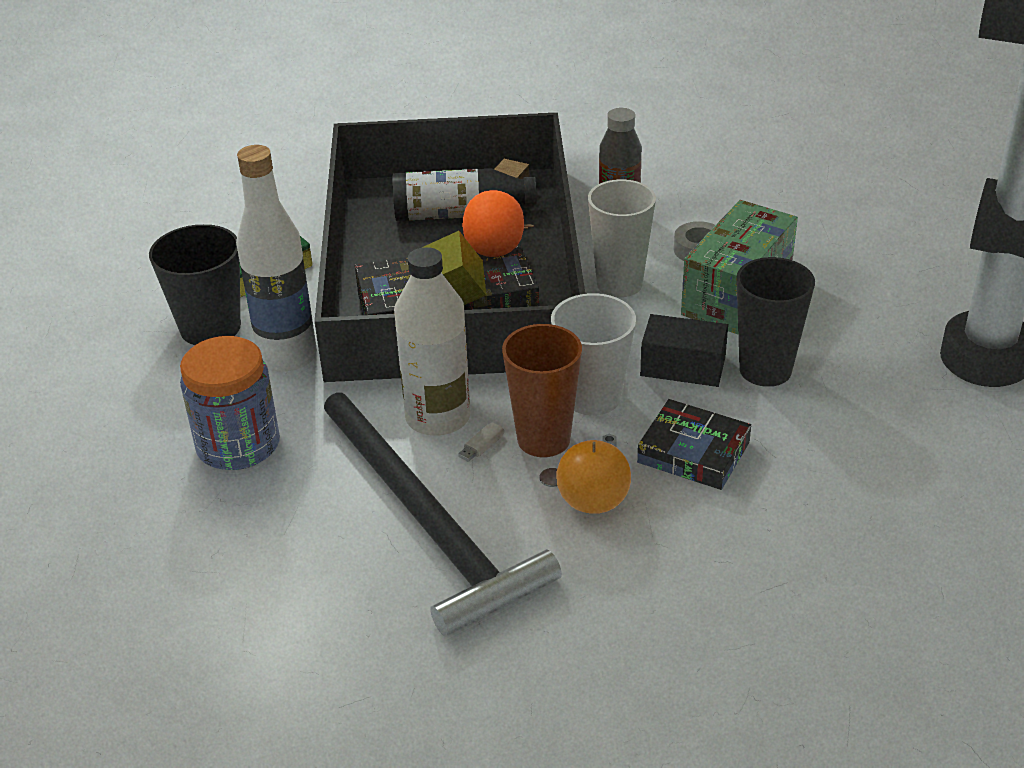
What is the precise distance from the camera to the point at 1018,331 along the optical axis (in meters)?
1.33

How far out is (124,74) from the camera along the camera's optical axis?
6.218 feet

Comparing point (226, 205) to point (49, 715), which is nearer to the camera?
point (49, 715)

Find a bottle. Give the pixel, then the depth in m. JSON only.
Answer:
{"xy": [452, 191], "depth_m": 1.557}

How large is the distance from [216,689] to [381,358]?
0.39 m

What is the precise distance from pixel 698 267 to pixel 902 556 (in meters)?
0.37

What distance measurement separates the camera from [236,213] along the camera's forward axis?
162.0cm

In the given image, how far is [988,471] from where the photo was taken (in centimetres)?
125.7

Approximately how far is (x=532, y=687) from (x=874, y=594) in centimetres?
29.5

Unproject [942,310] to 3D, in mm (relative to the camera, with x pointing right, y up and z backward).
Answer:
(442, 75, -1441)

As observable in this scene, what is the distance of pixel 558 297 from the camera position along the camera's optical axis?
1.47 m

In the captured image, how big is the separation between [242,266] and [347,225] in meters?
0.28

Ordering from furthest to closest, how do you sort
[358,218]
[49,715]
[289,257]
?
[358,218]
[289,257]
[49,715]

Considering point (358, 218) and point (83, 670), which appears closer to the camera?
point (83, 670)

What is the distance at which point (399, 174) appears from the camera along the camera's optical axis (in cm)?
156.9

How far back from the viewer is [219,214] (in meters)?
1.62

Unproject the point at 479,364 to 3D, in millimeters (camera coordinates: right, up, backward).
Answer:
(-32, 19, -1375)

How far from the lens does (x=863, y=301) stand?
1.46 m
